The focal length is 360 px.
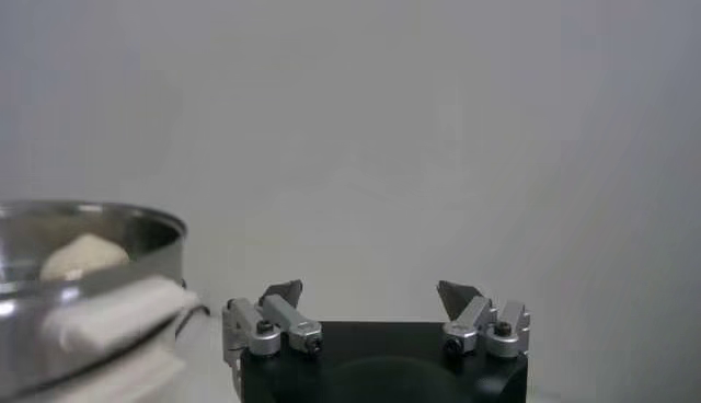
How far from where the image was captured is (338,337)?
156mm

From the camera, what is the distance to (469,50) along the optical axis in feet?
1.499

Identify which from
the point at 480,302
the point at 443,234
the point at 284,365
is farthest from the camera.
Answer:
the point at 443,234

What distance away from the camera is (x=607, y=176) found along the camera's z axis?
421 mm

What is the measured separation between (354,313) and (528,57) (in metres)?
0.424

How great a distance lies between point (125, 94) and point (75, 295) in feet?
1.785

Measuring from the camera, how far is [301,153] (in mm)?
556

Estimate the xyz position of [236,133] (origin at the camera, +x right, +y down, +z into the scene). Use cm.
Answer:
(-19.5, -11.5, 59.0)

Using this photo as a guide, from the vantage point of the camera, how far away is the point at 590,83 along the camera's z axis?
416 mm

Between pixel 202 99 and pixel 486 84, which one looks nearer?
pixel 486 84

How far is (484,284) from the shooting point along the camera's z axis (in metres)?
0.484

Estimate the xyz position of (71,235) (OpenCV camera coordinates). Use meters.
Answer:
(-0.338, 0.039, 0.425)

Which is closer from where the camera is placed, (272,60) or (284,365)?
(284,365)

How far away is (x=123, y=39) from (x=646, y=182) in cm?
83.3

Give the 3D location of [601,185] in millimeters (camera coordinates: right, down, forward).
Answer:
(295, -21, 424)

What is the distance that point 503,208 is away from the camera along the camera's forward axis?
0.462 metres

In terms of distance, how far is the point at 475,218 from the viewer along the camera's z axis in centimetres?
47.5

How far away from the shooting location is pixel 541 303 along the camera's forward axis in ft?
1.529

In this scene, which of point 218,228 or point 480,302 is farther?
point 218,228

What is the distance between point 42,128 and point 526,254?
90.5cm

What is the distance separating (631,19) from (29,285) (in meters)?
0.598

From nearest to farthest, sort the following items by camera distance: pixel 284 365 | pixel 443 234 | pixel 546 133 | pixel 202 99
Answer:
1. pixel 284 365
2. pixel 546 133
3. pixel 443 234
4. pixel 202 99

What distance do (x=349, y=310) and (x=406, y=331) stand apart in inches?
15.94
